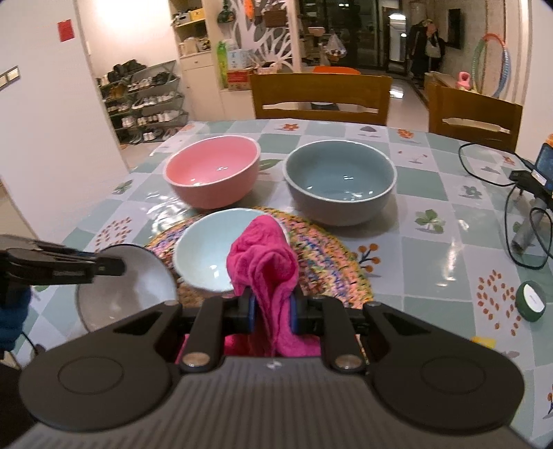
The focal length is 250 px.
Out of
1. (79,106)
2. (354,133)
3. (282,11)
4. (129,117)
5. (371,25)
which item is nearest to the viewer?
(354,133)

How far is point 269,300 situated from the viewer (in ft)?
0.356

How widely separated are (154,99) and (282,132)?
242.9 cm

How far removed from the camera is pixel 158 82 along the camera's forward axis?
216.4 centimetres

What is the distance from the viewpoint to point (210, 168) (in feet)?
1.473

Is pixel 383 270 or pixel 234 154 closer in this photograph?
pixel 383 270

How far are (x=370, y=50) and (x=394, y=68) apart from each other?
58.2 cm

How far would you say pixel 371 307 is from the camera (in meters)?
0.084

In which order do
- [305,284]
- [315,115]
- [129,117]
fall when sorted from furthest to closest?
[129,117] → [315,115] → [305,284]

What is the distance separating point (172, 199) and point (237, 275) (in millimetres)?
391

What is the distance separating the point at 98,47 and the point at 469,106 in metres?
3.514

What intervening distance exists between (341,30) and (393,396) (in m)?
5.389

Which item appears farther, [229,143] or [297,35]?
[297,35]

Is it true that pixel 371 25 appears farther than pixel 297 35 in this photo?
Yes

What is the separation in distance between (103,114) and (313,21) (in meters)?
3.992

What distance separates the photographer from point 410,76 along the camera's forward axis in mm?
3531

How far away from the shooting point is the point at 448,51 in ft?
8.671

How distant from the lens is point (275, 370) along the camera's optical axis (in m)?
0.053

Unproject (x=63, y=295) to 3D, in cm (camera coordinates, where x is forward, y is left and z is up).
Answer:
(31.0, 33.9, -11.6)

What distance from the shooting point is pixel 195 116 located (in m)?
2.558

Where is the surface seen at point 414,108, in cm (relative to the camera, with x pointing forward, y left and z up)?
(277.8, -189.2, 153.9)

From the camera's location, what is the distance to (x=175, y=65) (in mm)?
2151

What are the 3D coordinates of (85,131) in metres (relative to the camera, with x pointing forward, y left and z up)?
(1.206, 1.137, 0.571)
